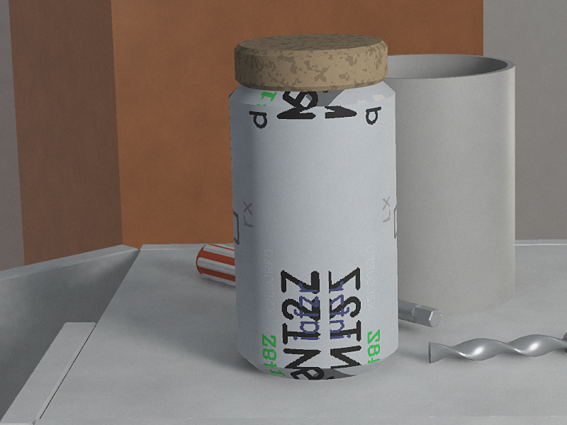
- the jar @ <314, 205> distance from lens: 64 centimeters
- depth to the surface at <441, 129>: 72 centimeters
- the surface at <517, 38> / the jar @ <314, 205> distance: 305 centimeters
